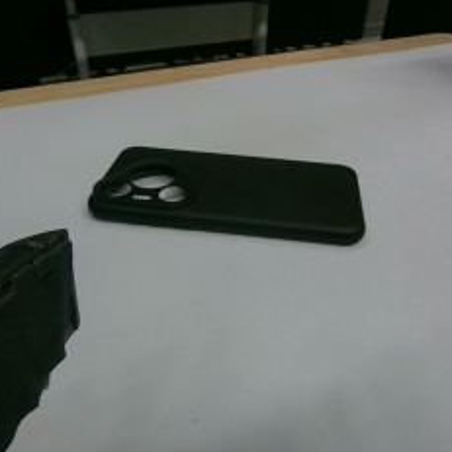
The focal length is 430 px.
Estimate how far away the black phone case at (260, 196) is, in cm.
26.4
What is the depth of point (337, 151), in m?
0.328
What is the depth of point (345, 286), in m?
0.219
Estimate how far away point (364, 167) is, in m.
0.312
